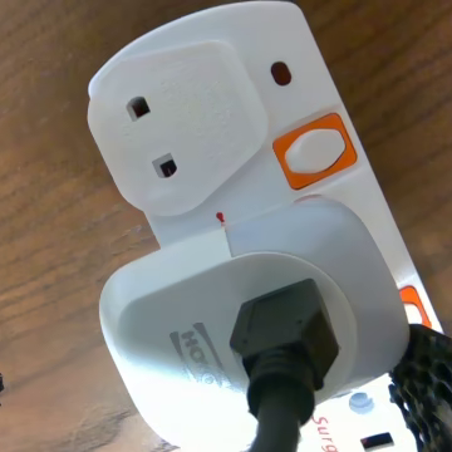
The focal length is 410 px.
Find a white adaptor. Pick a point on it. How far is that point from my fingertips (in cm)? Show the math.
Where the fingertips would meet: at (176, 373), depth ≈ 9.5 cm
White adaptor: at (224, 132), depth ≈ 11.3 cm
Ahead = object depth − fingertip depth = 11.3 − 9.5 = 1.8 cm
Right of the fingertips ≈ 1.3 cm
Down from the fingertips ≈ -6.0 cm
Straight-line distance = √(ahead² + right² + down²) = √(1.8² + 1.3² + (-6.0)²) = 6.4 cm
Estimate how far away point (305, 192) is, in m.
0.12
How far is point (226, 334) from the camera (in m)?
0.09
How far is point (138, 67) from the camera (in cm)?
11.5
